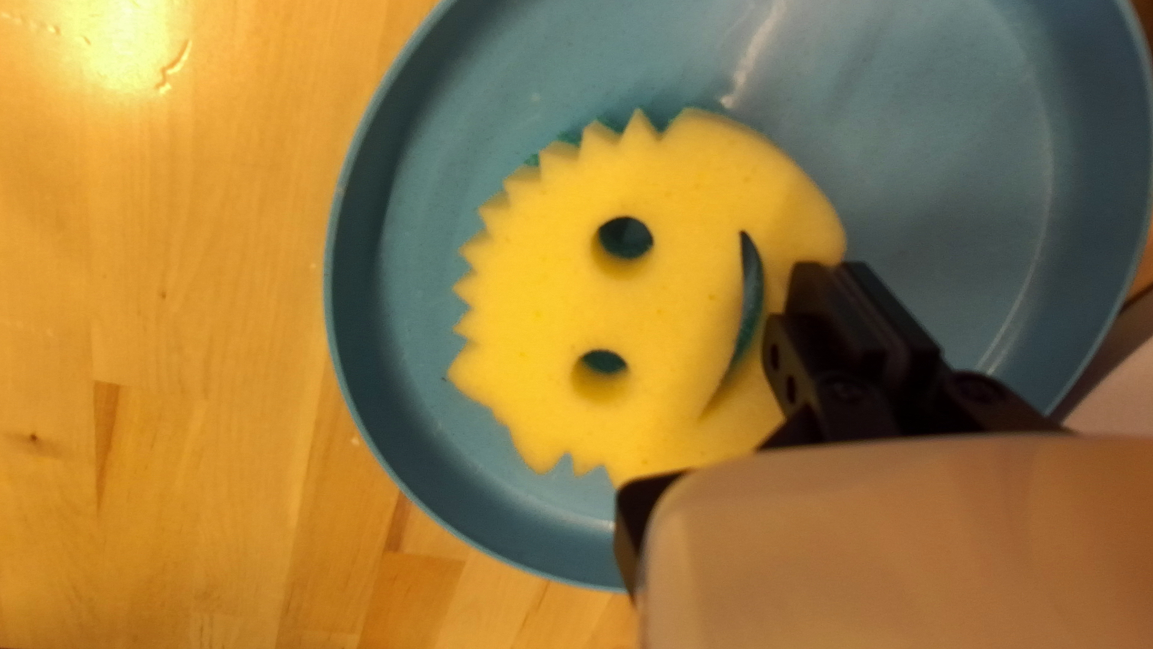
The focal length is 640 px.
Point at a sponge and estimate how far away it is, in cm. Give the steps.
Pixel: (541, 288)
Opposite edges: (573, 470), (703, 111)
Span in pixels = sqrt((703 - 573)^2 + (470 - 111)^2) = 382 px
Real span ≈ 10.0 cm
Distance = focal length * real span / span in pixels = 640 * 10.0 / 382 = 16.8 cm
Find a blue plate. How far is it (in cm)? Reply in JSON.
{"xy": [949, 157], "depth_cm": 19.8}
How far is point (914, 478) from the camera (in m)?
0.074
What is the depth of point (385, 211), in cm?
18.6
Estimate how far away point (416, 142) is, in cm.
17.7
